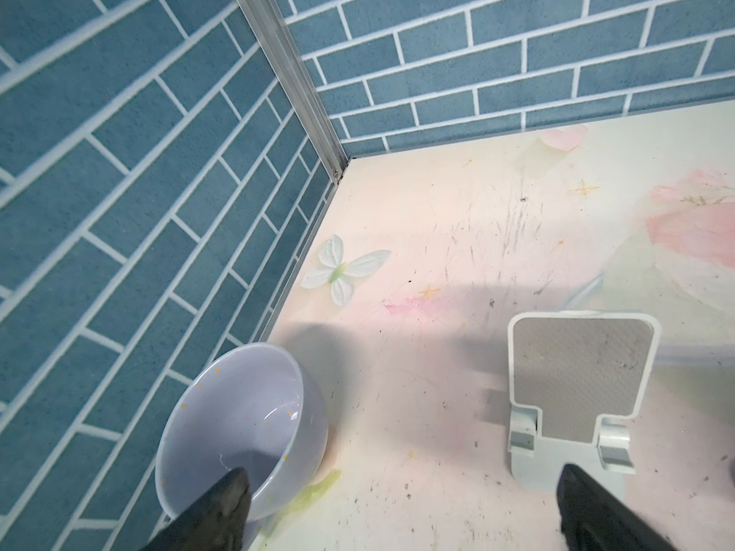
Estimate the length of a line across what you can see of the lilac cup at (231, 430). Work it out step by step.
Actual span ≈ 12.2 cm
Edges: (165, 428), (326, 434)
Span in the image = √((326 − 165)² + (434 − 428)²) = 161 px
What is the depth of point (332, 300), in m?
0.365
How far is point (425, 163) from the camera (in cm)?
45.4
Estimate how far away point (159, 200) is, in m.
0.309
